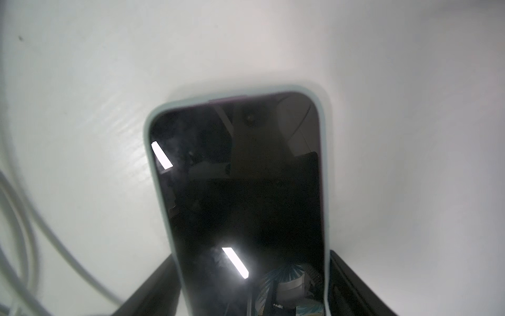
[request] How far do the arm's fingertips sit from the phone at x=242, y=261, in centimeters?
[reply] ~1.3 cm.
